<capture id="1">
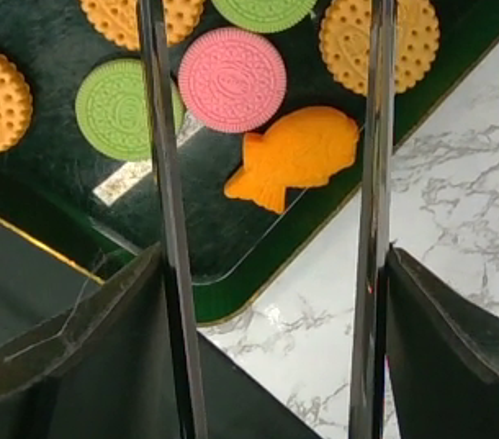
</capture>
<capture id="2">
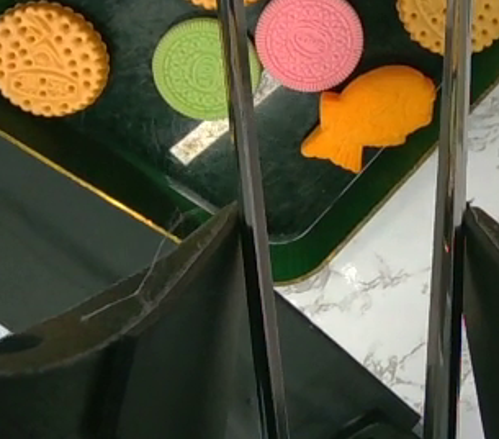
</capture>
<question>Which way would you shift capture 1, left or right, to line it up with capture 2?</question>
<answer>right</answer>
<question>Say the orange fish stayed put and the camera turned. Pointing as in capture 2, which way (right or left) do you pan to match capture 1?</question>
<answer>right</answer>
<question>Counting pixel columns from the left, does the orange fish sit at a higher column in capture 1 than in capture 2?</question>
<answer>no</answer>
